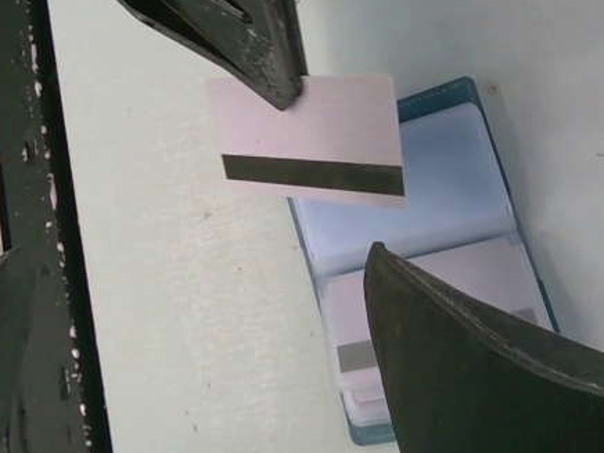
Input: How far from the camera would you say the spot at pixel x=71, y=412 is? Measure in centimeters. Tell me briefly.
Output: The spot at pixel x=71, y=412 has a depth from the camera of 35.0 cm.
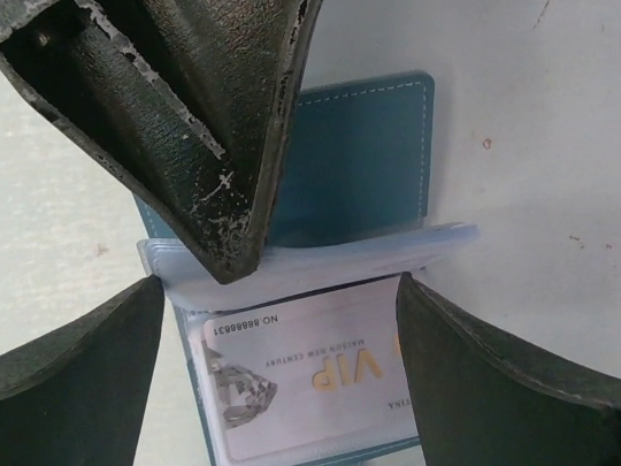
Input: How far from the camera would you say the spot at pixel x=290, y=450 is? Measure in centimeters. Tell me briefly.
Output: The spot at pixel x=290, y=450 has a depth from the camera of 19.0 cm.
